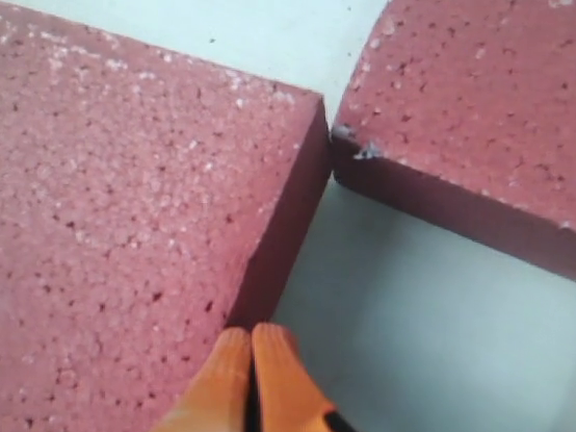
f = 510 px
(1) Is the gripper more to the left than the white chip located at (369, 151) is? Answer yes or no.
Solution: Yes
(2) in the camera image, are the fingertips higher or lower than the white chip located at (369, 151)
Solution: Lower
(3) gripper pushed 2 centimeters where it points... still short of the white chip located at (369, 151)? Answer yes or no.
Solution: Yes
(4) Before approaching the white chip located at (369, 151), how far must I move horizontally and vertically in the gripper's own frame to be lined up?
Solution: Right by 3.2 centimeters, then up by 4.2 centimeters
